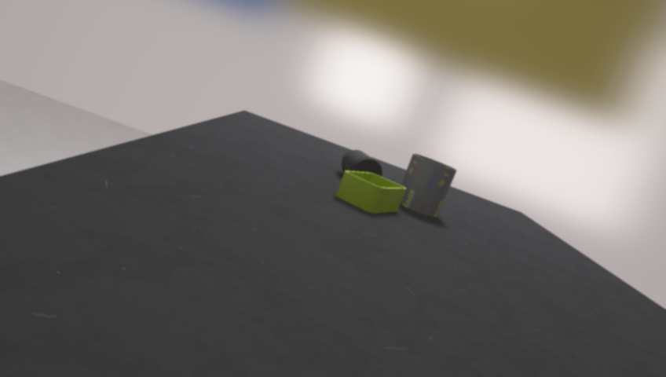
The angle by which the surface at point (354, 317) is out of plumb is 90 degrees.
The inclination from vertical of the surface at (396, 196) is 0 degrees.
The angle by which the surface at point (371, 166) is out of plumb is 0 degrees.
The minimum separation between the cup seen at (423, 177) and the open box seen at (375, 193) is 5.6 centimeters.
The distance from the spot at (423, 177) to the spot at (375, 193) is 15.8 centimeters.
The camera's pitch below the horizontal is 10 degrees.
